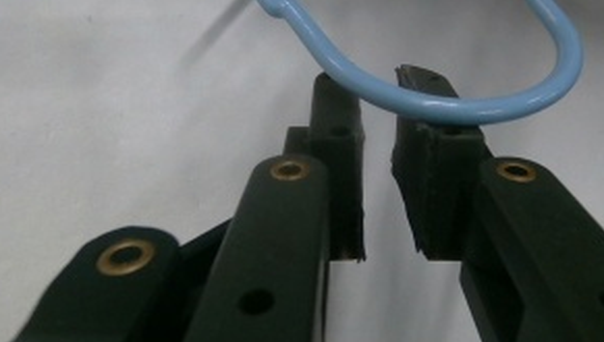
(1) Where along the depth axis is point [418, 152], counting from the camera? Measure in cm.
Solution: ~9 centimetres
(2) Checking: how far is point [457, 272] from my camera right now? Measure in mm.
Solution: ~125 millimetres
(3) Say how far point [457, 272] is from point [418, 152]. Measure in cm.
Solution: ~6 centimetres
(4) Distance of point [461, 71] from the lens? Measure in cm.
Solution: ~16 centimetres
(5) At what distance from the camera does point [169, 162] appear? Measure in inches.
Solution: ~5 inches
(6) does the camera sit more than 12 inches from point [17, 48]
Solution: no
